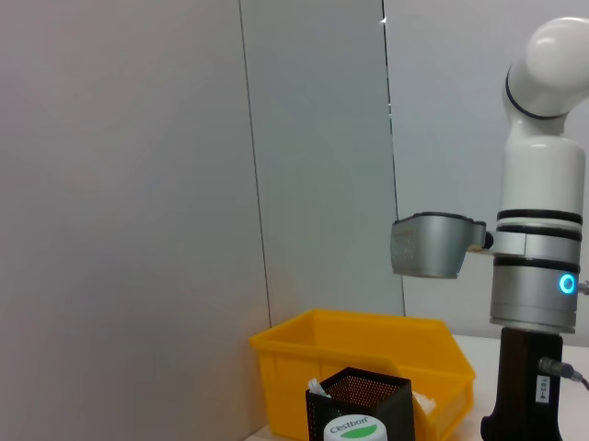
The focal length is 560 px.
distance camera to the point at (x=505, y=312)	429 millimetres
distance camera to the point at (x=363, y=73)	929 millimetres
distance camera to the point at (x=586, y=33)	391 millimetres
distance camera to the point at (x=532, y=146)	436 millimetres
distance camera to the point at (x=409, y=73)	985 millimetres
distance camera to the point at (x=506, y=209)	444 millimetres
